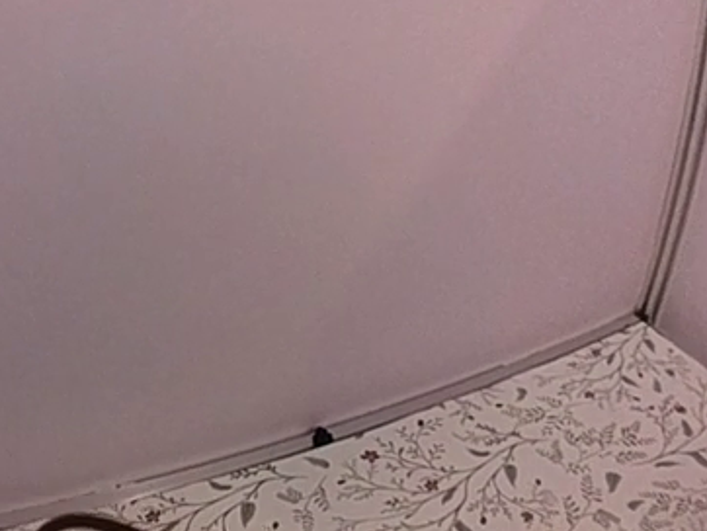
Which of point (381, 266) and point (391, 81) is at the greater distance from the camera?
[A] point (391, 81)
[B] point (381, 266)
[B]
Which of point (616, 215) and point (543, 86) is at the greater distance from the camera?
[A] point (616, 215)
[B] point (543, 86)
[A]
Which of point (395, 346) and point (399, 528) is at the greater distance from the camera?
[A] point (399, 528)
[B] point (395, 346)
[B]
